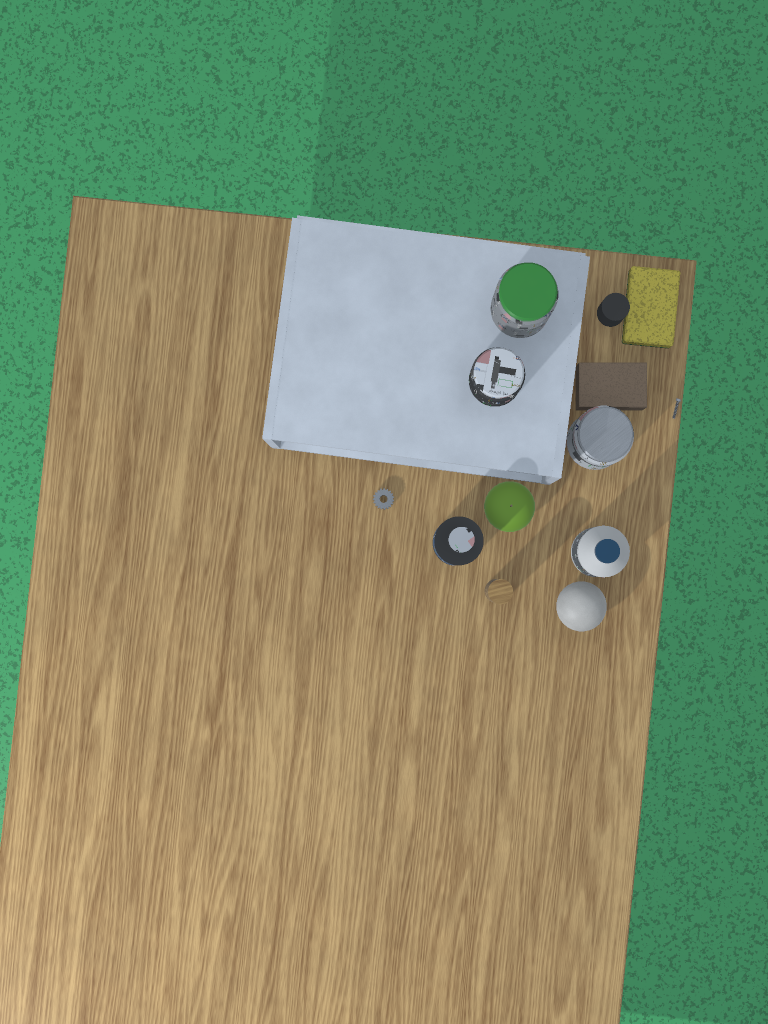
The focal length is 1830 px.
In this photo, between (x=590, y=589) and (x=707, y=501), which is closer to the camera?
(x=590, y=589)

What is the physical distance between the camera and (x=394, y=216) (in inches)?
120.31

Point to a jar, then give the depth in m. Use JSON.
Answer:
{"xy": [524, 300], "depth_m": 2.066}

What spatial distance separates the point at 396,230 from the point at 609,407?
0.34m

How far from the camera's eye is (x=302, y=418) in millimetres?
2209

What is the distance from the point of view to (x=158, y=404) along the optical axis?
2384 mm

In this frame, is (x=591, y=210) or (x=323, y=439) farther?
(x=591, y=210)

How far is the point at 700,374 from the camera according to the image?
304.4cm

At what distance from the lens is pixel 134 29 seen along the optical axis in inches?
120.83

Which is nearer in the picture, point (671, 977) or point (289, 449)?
point (289, 449)

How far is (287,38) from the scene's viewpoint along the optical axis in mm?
3067

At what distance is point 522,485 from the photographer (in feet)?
7.67

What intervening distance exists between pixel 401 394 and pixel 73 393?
0.46m

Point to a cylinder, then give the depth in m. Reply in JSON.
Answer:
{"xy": [613, 309], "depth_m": 2.326}

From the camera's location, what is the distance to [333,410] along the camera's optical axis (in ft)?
7.25

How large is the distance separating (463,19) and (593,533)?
1172mm

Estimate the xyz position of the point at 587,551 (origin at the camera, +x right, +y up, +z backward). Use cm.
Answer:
(25.2, -4.9, -226.3)

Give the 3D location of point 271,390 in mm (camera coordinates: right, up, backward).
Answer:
(-136, 147, -2210)

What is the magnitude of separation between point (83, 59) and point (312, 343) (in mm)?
1103
